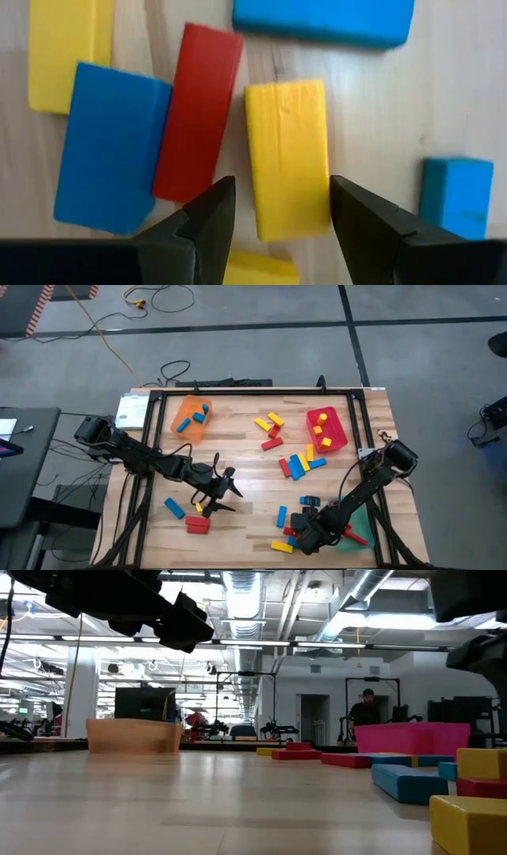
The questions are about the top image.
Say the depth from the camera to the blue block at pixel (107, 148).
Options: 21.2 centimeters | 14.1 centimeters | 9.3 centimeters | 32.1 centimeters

9.3 centimeters

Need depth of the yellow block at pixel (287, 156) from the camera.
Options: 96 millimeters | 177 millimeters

96 millimeters

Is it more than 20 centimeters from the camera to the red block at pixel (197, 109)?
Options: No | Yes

No

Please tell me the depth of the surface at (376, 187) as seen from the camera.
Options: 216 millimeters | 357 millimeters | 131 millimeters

131 millimeters

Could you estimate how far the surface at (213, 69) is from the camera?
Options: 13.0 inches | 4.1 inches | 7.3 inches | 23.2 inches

4.1 inches

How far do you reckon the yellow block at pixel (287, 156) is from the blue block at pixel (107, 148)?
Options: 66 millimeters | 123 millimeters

66 millimeters

